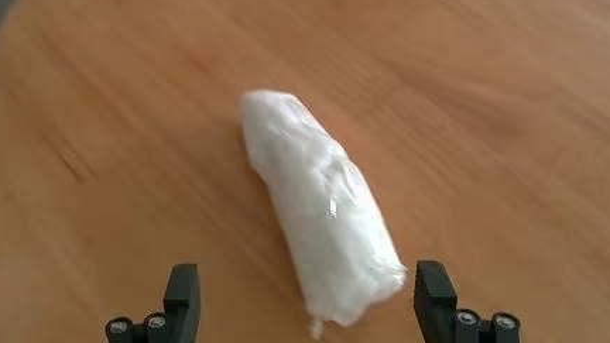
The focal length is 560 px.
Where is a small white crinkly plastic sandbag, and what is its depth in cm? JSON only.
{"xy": [318, 203], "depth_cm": 25.7}
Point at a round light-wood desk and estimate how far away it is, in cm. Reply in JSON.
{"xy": [534, 59], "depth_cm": 37.1}
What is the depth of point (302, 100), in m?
0.35
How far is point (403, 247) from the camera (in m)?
0.29
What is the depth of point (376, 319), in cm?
27.3
